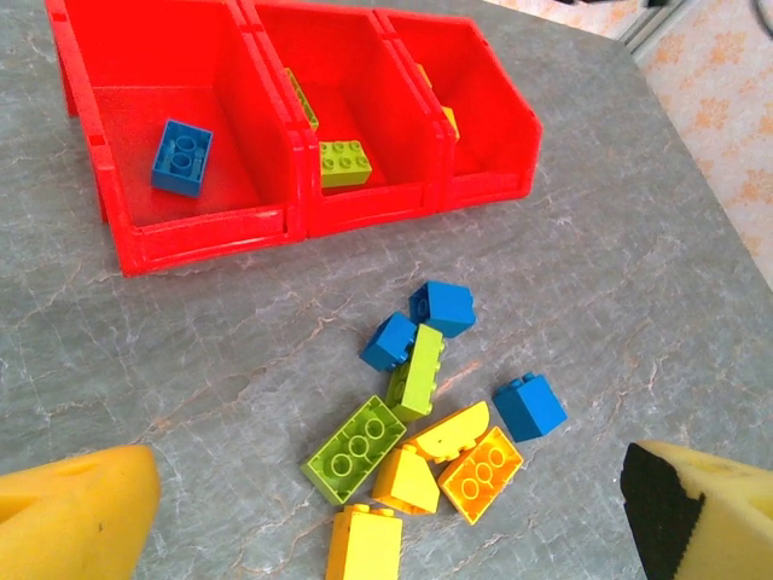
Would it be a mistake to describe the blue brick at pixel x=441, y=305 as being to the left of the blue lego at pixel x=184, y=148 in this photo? Yes
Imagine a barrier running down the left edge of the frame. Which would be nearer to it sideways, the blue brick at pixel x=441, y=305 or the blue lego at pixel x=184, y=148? The blue lego
